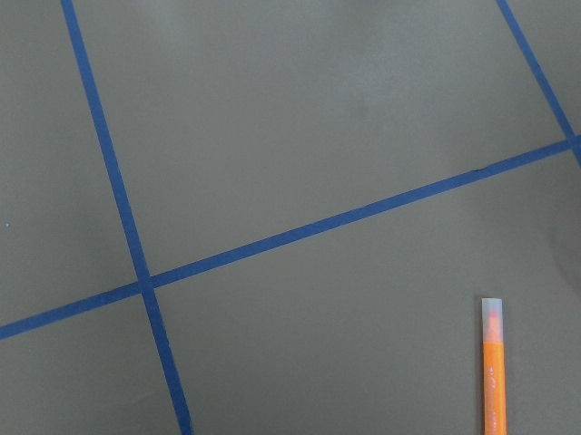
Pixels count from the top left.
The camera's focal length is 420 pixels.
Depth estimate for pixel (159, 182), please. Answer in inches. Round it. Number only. 14
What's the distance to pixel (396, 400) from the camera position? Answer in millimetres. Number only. 338
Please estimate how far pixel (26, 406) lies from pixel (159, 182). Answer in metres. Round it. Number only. 0.20
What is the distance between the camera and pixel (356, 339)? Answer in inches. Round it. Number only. 14
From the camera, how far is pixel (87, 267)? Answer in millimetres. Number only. 344
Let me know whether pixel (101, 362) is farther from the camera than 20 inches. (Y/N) N
